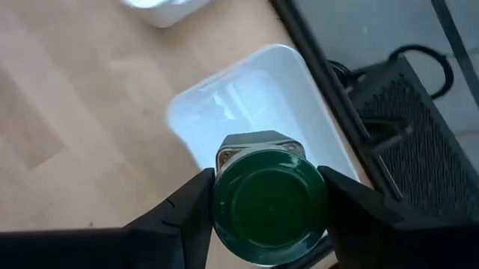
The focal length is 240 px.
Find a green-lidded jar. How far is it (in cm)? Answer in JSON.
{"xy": [269, 203], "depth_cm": 8.4}
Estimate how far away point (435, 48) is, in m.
1.251
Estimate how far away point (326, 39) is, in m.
1.159
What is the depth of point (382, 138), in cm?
30.2
